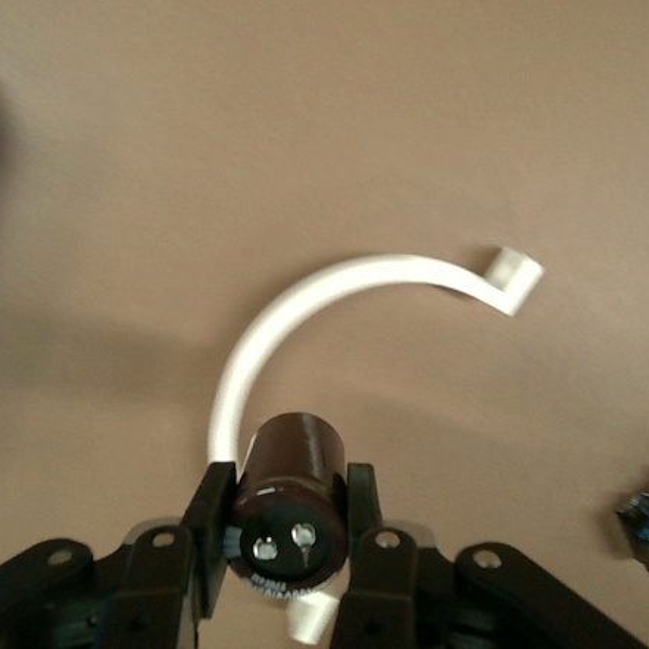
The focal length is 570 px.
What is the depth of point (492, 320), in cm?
26.2
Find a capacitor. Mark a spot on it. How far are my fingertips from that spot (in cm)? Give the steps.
Where the fingertips would meet: pixel (289, 517), depth: about 16.4 cm
Capacitor: pixel (286, 532), depth: about 13.1 cm
Ahead = object depth - fingertip depth = 13.1 - 16.4 = -3.3 cm
Right of the fingertips: about 0.1 cm
Down from the fingertips: about -0.9 cm
Total distance = sqrt(ahead^2 + right^2 + down^2) = sqrt((-3.3)^2 + 0.1^2 + (-0.9)^2) = 3.4 cm
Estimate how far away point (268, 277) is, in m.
0.246
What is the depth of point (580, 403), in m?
0.274
